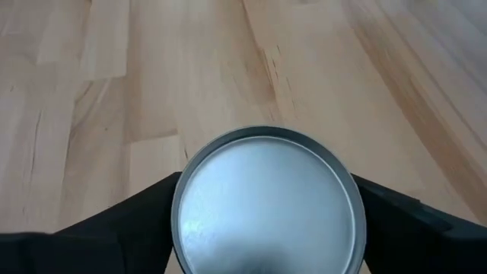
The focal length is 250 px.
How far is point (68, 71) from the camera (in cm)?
24.7
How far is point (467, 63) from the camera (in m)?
0.26
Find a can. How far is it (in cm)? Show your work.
Position in the image: (268, 214)
Edge pixels: (173, 200), (361, 200)
Size in pixels = 361 - 173 = 188 px
Physical size ≈ 6.6 cm
Distance from the camera = focal length · physical size / size in pixels = 250 · 6.6 / 188 = 8.8 cm
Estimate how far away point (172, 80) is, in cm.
24.3
